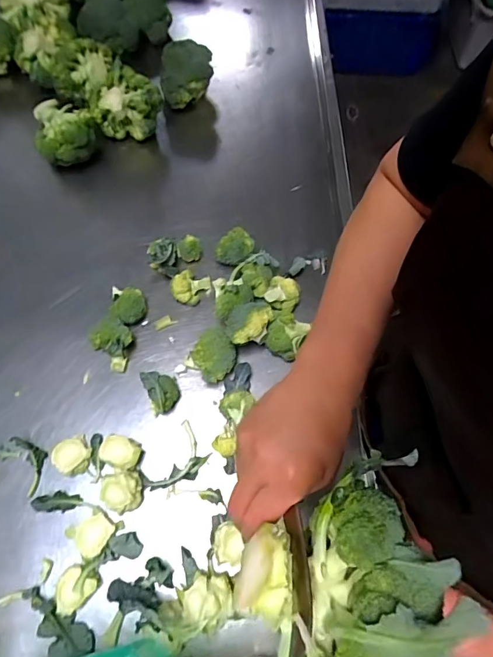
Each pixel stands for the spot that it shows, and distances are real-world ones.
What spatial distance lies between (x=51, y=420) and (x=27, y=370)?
88mm

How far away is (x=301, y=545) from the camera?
0.270 meters

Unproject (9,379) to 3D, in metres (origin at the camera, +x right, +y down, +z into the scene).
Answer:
(-0.349, 0.074, 0.648)

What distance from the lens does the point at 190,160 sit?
2.574 ft

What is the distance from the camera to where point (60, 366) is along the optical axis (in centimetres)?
66.2

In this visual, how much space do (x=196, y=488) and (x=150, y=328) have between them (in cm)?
24.3

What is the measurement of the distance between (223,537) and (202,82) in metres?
0.763

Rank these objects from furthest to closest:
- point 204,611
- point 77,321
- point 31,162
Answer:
1. point 31,162
2. point 77,321
3. point 204,611

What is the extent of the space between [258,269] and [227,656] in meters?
0.494

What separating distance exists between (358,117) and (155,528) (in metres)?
1.872

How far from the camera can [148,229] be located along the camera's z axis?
2.434 ft

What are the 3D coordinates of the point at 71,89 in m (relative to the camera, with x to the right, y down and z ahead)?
(-0.313, -0.428, 0.757)

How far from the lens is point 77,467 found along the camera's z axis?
594mm

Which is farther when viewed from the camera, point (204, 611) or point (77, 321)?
point (77, 321)

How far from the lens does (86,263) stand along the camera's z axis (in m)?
0.717

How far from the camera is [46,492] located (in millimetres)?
593

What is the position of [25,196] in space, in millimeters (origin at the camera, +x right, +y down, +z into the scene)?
(-389, -233, 757)

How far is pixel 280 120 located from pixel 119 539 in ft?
2.531

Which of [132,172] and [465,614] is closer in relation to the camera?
[465,614]

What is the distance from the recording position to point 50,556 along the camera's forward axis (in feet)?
1.865

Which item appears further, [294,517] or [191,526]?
[191,526]

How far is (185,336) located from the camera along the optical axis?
2.196ft

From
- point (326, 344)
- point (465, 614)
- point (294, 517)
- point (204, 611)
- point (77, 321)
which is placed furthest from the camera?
point (77, 321)
